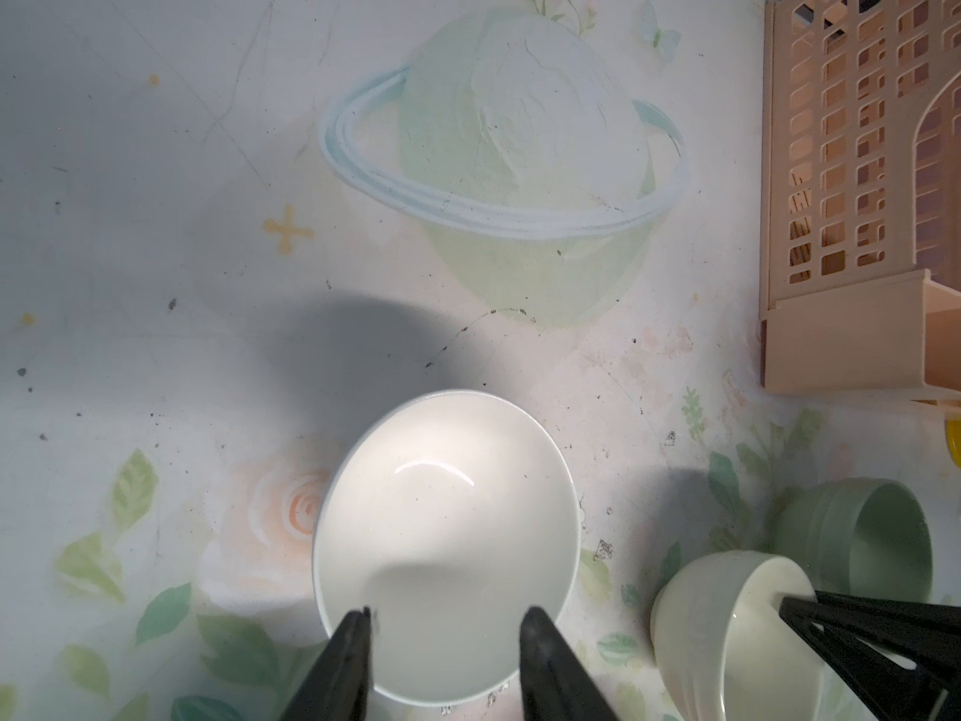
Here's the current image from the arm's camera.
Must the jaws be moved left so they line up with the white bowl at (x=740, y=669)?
No

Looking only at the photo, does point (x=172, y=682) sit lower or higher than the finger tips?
Point (x=172, y=682) is lower in the photo.

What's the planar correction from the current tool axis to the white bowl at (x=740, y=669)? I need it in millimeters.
The gripper should go 200 mm to the right and 195 mm down.

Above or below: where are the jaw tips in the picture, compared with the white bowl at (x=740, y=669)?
The jaw tips appear above the white bowl at (x=740, y=669) in the picture.

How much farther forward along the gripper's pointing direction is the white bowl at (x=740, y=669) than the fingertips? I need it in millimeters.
Close to 99 mm.

